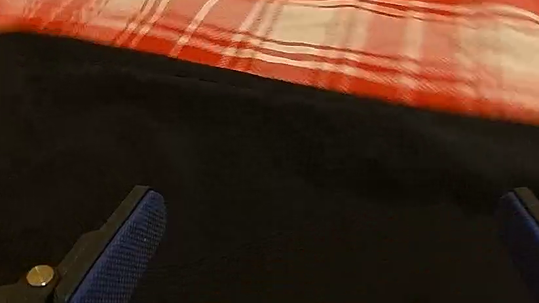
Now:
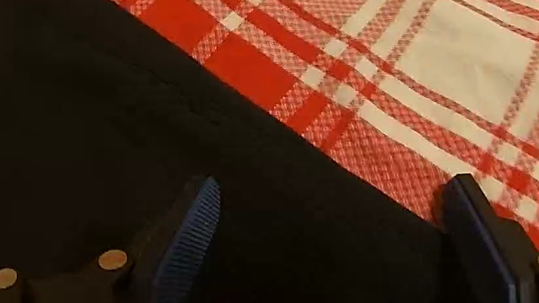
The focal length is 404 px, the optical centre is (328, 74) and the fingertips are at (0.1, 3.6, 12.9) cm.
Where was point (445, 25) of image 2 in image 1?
[290, 15]
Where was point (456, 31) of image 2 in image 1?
[296, 16]
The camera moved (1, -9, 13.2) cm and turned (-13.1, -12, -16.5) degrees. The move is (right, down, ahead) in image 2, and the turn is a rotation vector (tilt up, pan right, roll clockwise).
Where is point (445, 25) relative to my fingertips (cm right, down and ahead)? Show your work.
In image 1: (290, 15)
Lens distortion: small
Corrected for the turn = (290, 15) rotated by (13.1, 12, 16.5) degrees = (408, -81)
Shift in y = -81 - 25 = -106 px
Pixels from centre = -81 - 74 = -155 px
Depth = (focal length * move down - pixels from centre * move ahead) / shift = (404 * (-9) - (-155) * 13.2) / (-106) = (-3636 - (-2046)) / (-106) = -1590 / (-106) = 15.0 cm
Right of the camera ~ 4.5 cm
Down from the camera ~ -1.9 cm
Offset = (right, down, depth) - fingertips = (4.5, -1.9, 15.0) - (0.1, 3.6, 12.9) = (4.4, -5.5, 2.1) cm
If I closed now, would that point be between the fingertips? no
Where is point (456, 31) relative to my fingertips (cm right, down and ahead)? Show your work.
In image 1: (296, 16)
Lens distortion: small
Corrected for the turn = (296, 16) rotated by (13.1, 12, 16.5) degrees = (414, -78)
Shift in y = -78 - 31 = -109 px
Pixels from centre = -78 - 74 = -152 px
Depth = (focal length * move down - pixels from centre * move ahead) / shift = (404 * (-9) - (-152) * 13.2) / (-109) = (-3636 - (-2006.4)) / (-109) = -1629.6 / (-109) = 15.0 cm
Right of the camera ~ 5.0 cm
Down from the camera ~ -1.7 cm
Offset = (right, down, depth) - fingertips = (5.0, -1.7, 15.0) - (0.1, 3.6, 12.9) = (4.9, -5.3, 2.1) cm
If I closed now, would that point be between the fingertips? no
